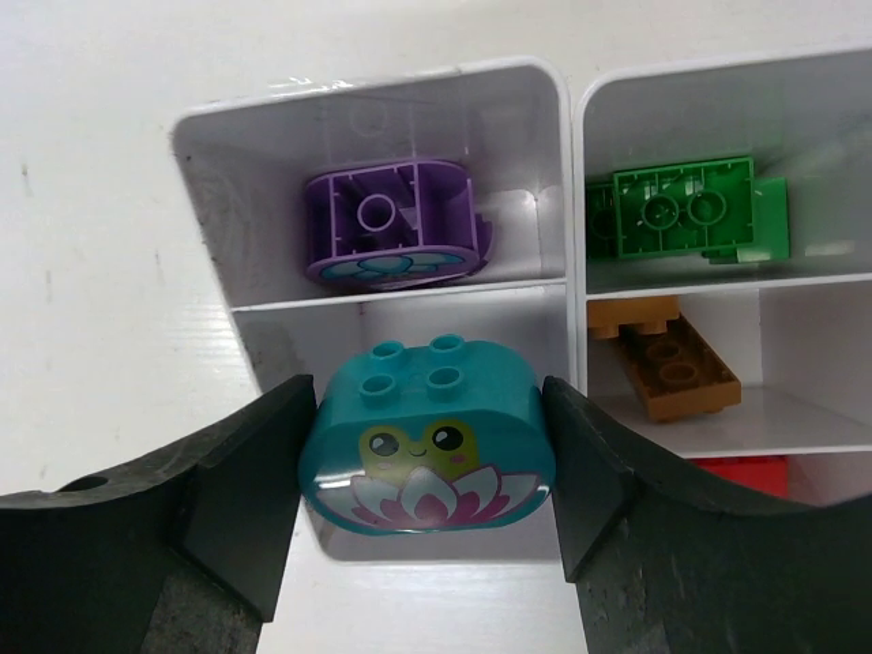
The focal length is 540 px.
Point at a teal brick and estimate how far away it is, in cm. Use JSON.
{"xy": [427, 439], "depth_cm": 12.1}
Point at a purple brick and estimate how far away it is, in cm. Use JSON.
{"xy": [395, 225], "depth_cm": 17.9}
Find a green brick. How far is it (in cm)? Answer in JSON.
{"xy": [681, 207], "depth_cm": 20.0}
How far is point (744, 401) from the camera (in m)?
0.213
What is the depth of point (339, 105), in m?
0.126
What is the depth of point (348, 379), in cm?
13.8
